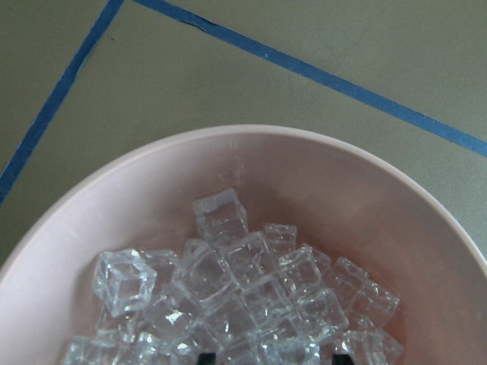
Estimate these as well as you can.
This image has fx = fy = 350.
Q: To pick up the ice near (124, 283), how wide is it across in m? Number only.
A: 0.029
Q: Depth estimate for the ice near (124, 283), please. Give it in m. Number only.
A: 0.171
